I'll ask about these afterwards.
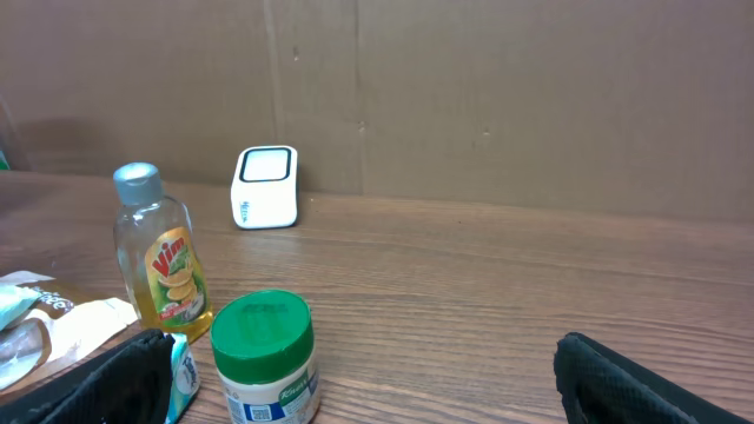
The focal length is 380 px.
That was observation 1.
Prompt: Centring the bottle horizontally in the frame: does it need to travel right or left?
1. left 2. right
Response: 2. right

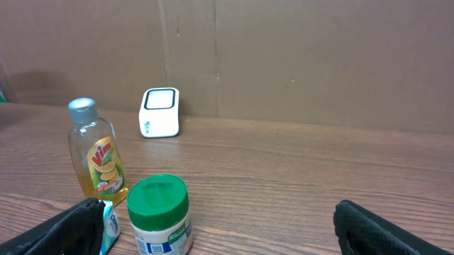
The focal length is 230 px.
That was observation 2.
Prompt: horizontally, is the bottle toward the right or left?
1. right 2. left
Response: 2. left

